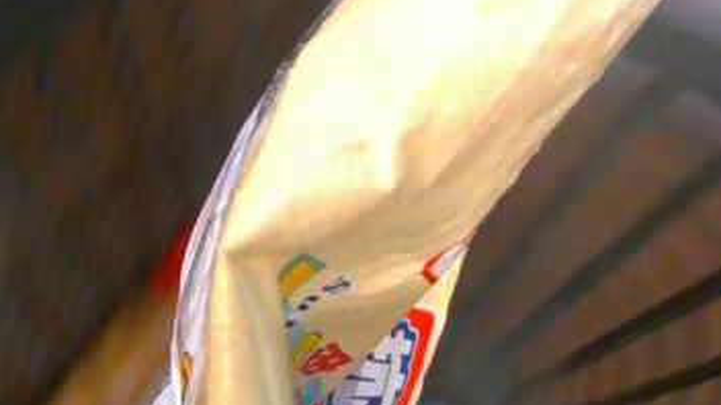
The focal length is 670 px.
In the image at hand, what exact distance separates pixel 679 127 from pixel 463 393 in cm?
22.1

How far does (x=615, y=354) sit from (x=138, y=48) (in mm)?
254

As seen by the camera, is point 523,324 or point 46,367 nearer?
point 46,367

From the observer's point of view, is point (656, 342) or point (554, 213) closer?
point (656, 342)

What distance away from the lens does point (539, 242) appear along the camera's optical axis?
0.339 m

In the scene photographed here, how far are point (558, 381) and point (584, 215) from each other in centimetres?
9.9

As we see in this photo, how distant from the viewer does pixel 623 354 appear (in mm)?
314

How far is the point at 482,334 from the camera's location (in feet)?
1.333

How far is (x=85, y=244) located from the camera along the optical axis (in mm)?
316

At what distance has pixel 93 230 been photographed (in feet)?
1.035

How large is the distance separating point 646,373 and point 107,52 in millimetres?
263

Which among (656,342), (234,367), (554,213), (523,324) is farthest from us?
(523,324)

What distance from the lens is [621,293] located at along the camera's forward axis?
0.317 metres

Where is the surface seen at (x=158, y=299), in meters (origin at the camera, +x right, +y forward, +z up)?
(-0.122, 0.389, -0.059)

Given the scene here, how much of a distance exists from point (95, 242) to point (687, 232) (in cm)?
26.3

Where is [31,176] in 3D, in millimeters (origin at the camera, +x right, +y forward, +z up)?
(-138, 263, 11)

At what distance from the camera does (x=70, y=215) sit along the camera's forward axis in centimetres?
29.7

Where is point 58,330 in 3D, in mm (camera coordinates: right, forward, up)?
(-160, 332, -68)

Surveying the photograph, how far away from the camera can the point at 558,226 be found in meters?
0.326

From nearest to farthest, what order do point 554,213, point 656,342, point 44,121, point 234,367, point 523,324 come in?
1. point 234,367
2. point 44,121
3. point 656,342
4. point 554,213
5. point 523,324

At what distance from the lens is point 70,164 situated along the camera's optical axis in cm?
28.1

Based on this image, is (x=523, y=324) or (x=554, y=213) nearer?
(x=554, y=213)
